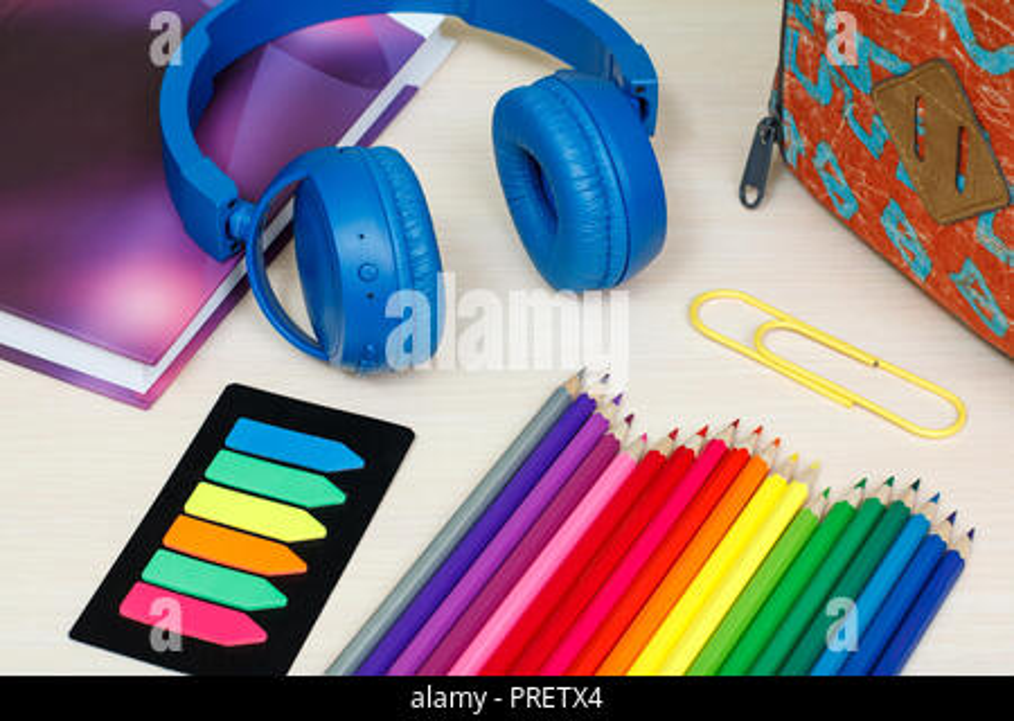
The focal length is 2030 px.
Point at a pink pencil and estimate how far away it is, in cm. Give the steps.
Position in the image: (636, 557)
Opposite edges: (548, 674), (733, 426)
Size in the image = sqrt((733 - 548)**2 + (674 - 426)**2) = 309 px
True size ~ 10.0 cm
Depth = focal length * true size / size in the image = 2030 * 10.0 / 309 = 65.7 cm
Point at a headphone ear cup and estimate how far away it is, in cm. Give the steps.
Position in the image: (411, 242)
Opposite edges: (388, 149), (436, 350)
Size in the image = sqrt((436 - 388)**2 + (350 - 149)**2) = 207 px
True size ~ 6.9 cm
Depth = focal length * true size / size in the image = 2030 * 6.9 / 207 = 67.7 cm
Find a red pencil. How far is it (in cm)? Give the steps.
Position in the image: (575, 562)
Opposite edges: (487, 674), (670, 438)
Size in the image = sqrt((670 - 487)**2 + (674 - 438)**2) = 299 px
True size ~ 9.6 cm
Depth = focal length * true size / size in the image = 2030 * 9.6 / 299 = 65.2 cm
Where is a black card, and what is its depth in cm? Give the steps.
Position in the image: (246, 535)
Opposite edges: (134, 656), (359, 417)
Size in the image = sqrt((359 - 134)**2 + (656 - 417)**2) = 328 px
True size ~ 10.9 cm
Depth = focal length * true size / size in the image = 2030 * 10.9 / 328 = 67.5 cm
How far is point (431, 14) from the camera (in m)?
0.82
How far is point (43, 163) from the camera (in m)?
0.75
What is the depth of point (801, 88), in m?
0.76
